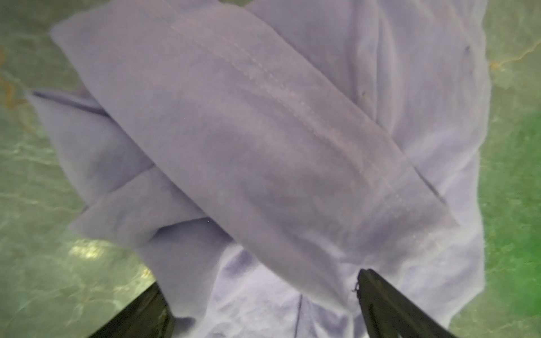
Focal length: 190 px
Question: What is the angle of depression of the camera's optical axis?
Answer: Approx. 72°.

